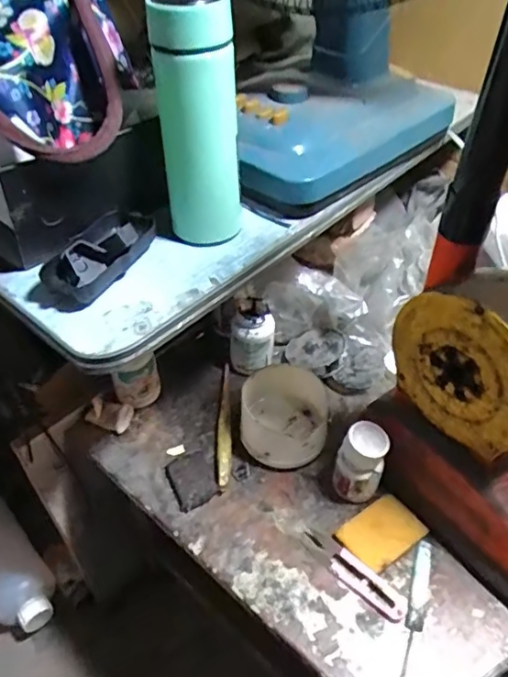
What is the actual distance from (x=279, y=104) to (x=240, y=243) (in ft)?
0.561

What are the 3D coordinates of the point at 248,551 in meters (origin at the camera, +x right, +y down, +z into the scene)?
(-0.005, 0.192, 0.492)

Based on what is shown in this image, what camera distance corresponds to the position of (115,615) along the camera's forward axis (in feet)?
2.677

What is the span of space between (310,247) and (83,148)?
12.29 inches

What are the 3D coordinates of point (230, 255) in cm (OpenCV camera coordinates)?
(-2.1, -7.5, 49.3)

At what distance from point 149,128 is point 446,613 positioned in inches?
18.77

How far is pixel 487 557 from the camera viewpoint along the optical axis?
1.504 ft

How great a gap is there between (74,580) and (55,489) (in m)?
0.267

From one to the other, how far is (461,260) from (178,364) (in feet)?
1.302

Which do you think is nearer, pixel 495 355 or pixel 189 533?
pixel 495 355

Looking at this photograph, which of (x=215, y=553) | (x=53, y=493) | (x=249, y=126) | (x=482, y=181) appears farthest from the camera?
(x=53, y=493)

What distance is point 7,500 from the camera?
0.872m

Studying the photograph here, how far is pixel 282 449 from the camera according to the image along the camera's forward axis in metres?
0.530

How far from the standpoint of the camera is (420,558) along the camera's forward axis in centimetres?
48.1

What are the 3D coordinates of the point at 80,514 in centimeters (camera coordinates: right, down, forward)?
(-21.1, 21.3, 66.0)

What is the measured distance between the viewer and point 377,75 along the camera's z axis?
603 mm

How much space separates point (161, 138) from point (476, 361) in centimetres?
31.4

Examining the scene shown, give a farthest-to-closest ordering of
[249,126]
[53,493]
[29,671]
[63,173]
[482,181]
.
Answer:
[29,671]
[53,493]
[249,126]
[63,173]
[482,181]

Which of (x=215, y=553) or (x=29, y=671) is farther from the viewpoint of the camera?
(x=29, y=671)

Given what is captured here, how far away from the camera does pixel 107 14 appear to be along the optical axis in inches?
18.11

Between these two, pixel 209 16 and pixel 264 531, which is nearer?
pixel 209 16

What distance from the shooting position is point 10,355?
0.531m

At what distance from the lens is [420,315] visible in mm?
430
